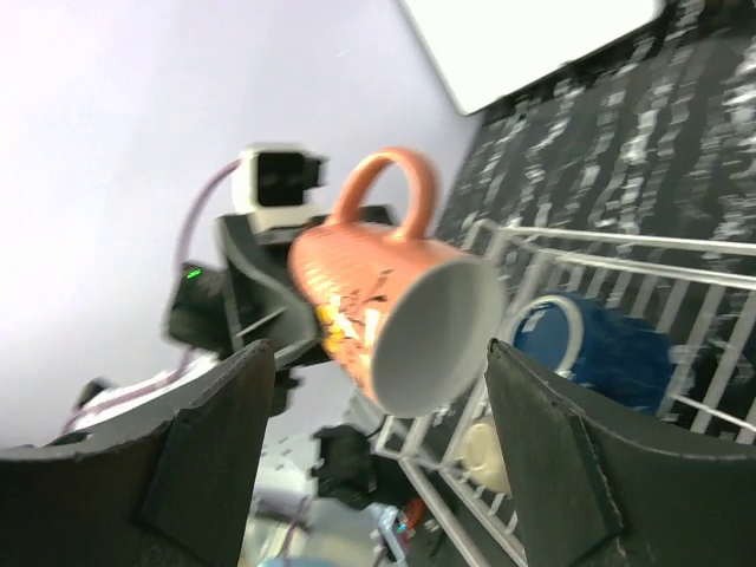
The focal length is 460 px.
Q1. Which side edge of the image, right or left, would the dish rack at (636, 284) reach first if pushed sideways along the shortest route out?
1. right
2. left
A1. 1.

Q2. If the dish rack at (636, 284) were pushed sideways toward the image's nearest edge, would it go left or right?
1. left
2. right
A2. 2.

